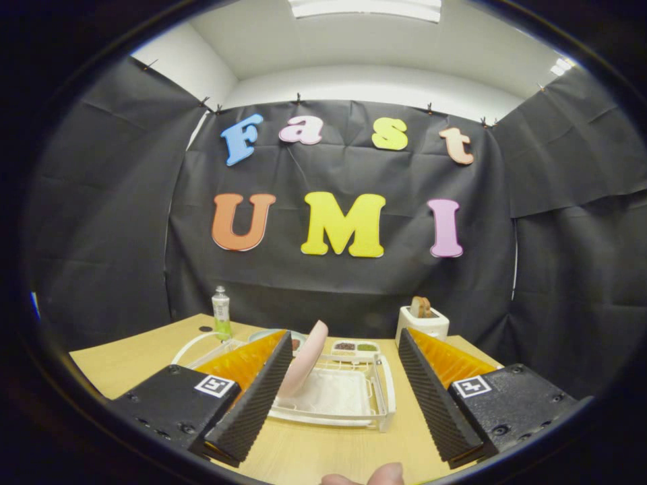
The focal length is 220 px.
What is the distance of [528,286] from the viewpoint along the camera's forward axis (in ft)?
2.065

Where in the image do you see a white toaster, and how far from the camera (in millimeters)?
(422, 325), 511 millimeters

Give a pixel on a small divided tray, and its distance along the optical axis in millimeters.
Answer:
(355, 348), 631 millimeters

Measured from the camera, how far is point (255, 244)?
91.1 centimetres

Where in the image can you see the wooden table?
(134, 360)

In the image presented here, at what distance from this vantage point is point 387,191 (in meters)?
0.891

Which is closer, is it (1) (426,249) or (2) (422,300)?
(2) (422,300)

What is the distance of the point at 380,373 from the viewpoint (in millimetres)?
444

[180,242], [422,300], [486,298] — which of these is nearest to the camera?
[422,300]

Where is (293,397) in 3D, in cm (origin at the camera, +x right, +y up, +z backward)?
(-7.5, -36.0, -32.8)

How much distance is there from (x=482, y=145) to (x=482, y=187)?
1.047 ft

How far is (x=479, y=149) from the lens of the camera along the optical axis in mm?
832

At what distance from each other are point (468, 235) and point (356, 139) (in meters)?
0.740

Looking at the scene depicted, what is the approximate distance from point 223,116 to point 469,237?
157.8cm

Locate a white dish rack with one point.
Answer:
[343, 397]

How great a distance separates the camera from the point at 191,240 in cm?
91.2

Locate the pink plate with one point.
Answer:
(306,360)

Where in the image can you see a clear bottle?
[222, 311]

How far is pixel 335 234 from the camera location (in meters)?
0.891

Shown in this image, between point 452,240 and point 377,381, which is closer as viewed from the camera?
point 377,381

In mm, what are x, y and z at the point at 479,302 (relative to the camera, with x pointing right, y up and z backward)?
(713, -317, -776)

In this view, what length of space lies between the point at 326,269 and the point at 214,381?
0.820 metres

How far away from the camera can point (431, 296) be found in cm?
82.6
